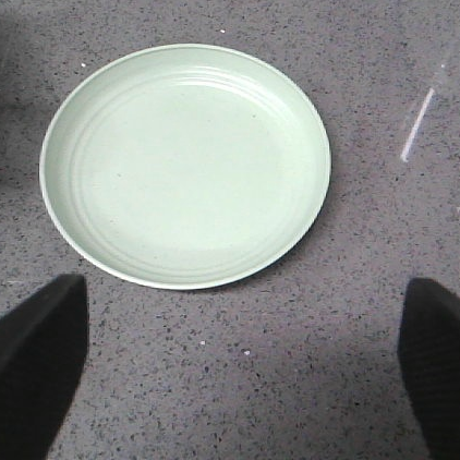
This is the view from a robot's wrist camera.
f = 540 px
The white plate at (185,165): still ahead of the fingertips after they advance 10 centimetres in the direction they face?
yes
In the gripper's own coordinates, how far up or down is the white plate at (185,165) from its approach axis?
5.9 centimetres down
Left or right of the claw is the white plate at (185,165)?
Left!
